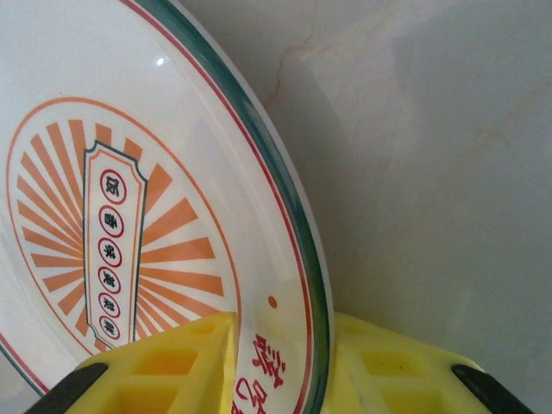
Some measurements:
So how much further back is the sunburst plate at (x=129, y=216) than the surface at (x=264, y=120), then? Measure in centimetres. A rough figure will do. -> 3cm
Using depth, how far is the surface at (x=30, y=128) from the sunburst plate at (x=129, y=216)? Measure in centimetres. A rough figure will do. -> 5cm
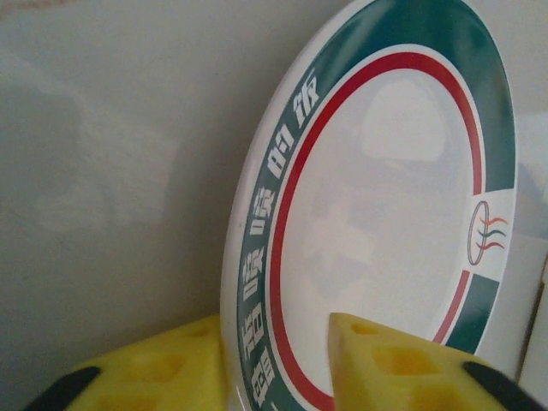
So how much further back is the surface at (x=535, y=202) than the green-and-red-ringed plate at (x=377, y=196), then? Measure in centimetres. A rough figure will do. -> 15cm
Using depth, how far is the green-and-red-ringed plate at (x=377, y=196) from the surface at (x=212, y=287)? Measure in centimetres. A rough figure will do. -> 7cm
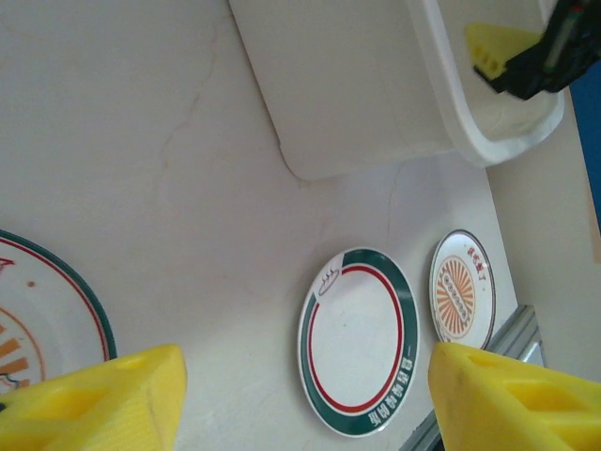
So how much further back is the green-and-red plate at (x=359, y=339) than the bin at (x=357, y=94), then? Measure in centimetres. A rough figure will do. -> 12cm
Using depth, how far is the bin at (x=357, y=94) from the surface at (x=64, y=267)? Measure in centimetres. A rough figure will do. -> 22cm
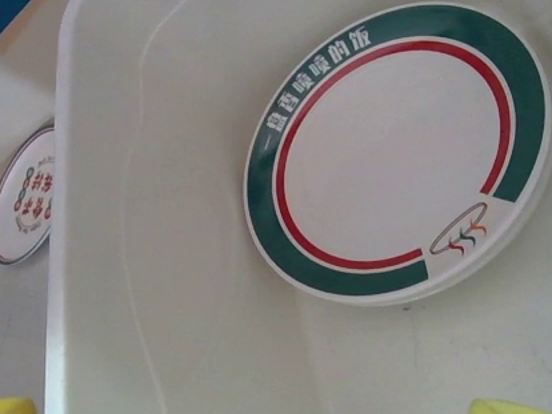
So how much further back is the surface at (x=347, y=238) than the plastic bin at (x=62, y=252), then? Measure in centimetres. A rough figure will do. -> 8cm
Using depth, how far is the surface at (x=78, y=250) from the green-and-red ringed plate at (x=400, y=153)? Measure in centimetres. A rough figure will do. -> 19cm
